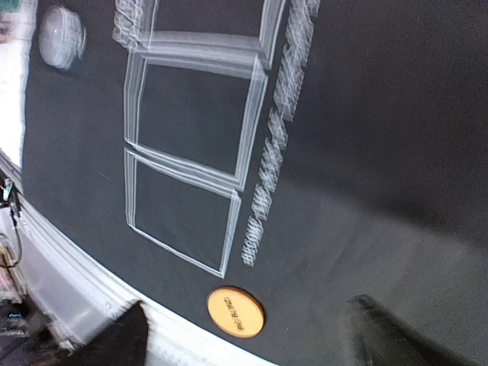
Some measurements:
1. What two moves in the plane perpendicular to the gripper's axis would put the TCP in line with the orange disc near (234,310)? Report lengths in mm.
11 mm to the left and 101 mm down
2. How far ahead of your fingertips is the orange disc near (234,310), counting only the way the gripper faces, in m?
0.077 m
